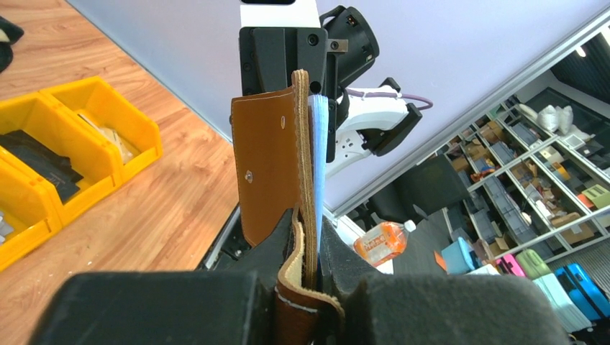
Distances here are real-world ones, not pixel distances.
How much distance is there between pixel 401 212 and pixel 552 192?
303.0 cm

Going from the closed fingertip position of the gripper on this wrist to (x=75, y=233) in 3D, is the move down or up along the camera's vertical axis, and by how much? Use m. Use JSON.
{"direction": "down", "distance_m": 0.069}

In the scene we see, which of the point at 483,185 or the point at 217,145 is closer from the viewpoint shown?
the point at 217,145

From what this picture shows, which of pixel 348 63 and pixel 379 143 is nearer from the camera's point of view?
pixel 348 63

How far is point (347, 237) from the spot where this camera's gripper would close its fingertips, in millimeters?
883

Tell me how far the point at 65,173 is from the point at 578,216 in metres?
4.919

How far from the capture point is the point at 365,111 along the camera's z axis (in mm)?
443

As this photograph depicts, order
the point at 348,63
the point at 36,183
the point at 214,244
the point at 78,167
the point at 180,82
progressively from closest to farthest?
the point at 348,63 → the point at 36,183 → the point at 78,167 → the point at 214,244 → the point at 180,82

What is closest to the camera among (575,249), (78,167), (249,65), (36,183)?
(249,65)

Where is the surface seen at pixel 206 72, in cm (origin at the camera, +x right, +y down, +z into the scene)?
(-29.4, -29.1, 87.1)

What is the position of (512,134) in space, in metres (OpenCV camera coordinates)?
(3.468, -0.704, 5.285)

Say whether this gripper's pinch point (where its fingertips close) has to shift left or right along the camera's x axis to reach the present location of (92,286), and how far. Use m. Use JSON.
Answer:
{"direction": "left", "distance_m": 0.023}

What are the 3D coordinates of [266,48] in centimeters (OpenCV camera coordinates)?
(-2.9, -8.5, 20.7)

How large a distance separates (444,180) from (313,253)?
275.9 cm

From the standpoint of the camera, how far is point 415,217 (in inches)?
95.28

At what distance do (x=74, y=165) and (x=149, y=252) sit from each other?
19.1cm

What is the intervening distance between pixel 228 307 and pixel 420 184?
286.0 centimetres

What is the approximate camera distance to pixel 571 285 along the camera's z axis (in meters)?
3.162

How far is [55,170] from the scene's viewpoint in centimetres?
47.8

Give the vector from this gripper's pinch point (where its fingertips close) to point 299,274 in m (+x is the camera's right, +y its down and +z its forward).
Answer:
(-0.003, 0.011, -0.058)

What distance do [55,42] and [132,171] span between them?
14.33 inches

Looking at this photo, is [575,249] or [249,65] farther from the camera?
[575,249]

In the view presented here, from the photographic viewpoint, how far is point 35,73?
576mm

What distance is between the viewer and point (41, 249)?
42.3 centimetres

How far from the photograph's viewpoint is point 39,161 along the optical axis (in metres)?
0.469

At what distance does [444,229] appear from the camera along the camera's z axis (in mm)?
4896

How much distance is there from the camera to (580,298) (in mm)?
3041
